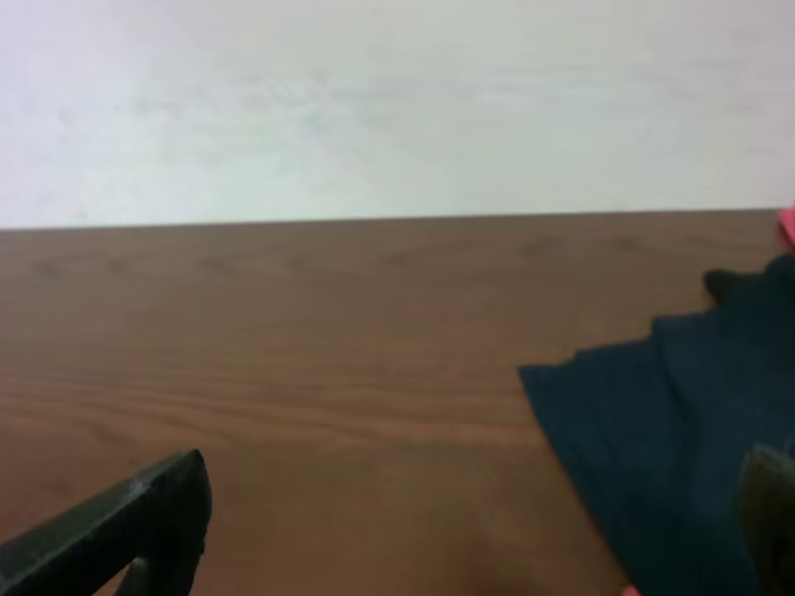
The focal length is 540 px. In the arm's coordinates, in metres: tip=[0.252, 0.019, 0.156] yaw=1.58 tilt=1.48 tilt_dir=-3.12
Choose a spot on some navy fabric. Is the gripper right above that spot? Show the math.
Navy fabric: at (772, 414)
Going straight down, the gripper lands: below the image
Gap right in the image ≈ 0.166 m
Gap up in the image ≈ 0.176 m
Image right, in the arm's axes = (cos(yaw), sin(yaw)) = (cos(1.58), sin(1.58)) = (-0.009, 1.000)
Image up, in the arm's axes = (-sin(yaw), cos(yaw)) = (-1.000, -0.009)
Move = gap right × image right + gap up × image up = 0.166 × (-0.009, 1.000) + 0.176 × (-1.000, -0.009) = (-0.177, 0.164) m
Goal = tip + move = (0.252, 0.019) + (-0.177, 0.164) = (0.075, 0.183) m
Length of the move = √((-0.177)² + 0.164²) = 0.241 m
Lined up (within 0.02 m)? 0.241 ≥ 0.02, so no
